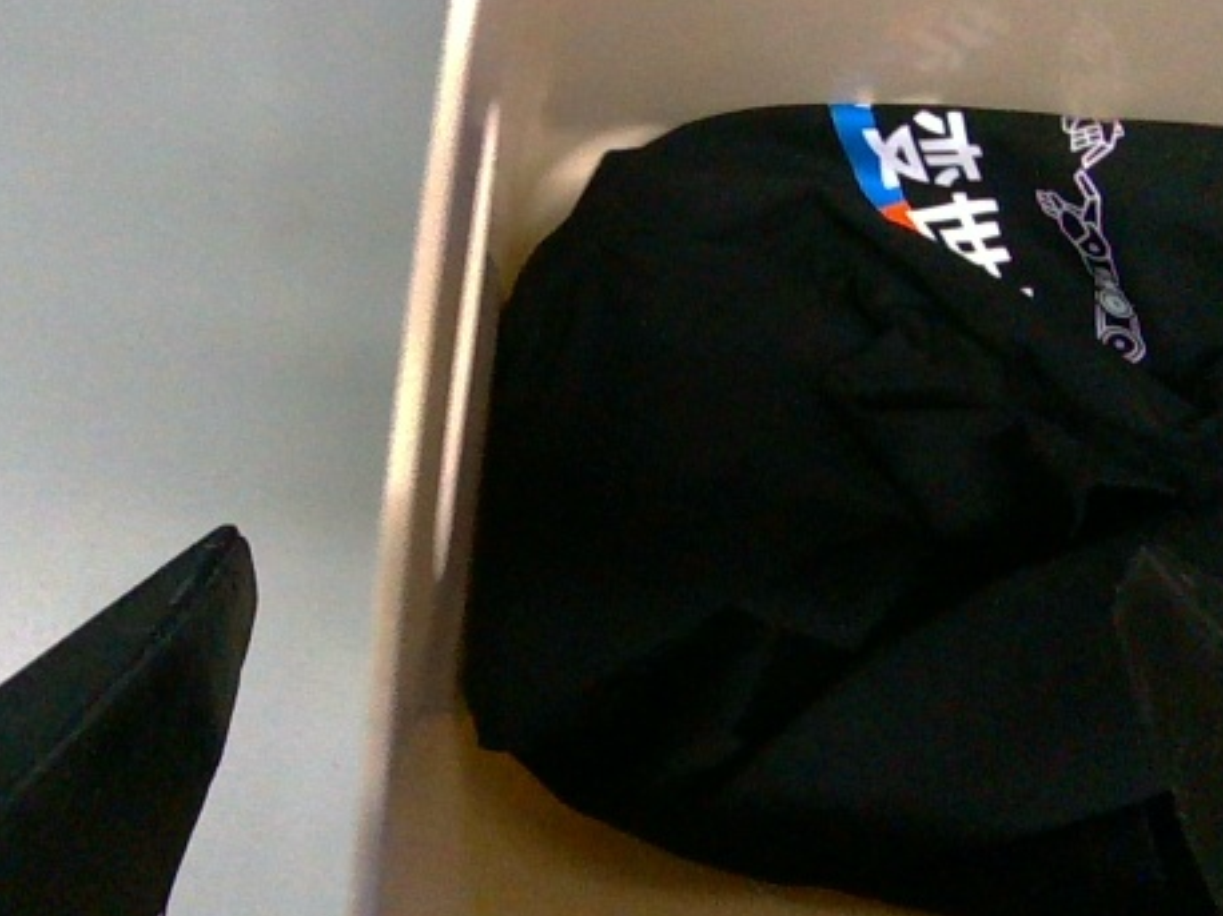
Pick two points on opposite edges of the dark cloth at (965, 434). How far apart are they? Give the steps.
True size ~ 21.5 cm
Edge pixels: (929, 905), (990, 114)
Size in the image = sqrt((990 - 929)**2 + (905 - 114)**2) = 793 px
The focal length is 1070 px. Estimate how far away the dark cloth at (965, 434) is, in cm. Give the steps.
Distance from the camera = focal length * true size / size in the image = 1070 * 21.5 / 793 = 29.0 cm
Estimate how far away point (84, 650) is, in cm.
7.9
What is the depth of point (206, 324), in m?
0.344
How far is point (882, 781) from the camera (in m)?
0.259
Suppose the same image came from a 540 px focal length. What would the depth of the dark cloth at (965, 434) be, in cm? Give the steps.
Distance from the camera = focal length * true size / size in the image = 540 * 21.5 / 793 = 14.6 cm
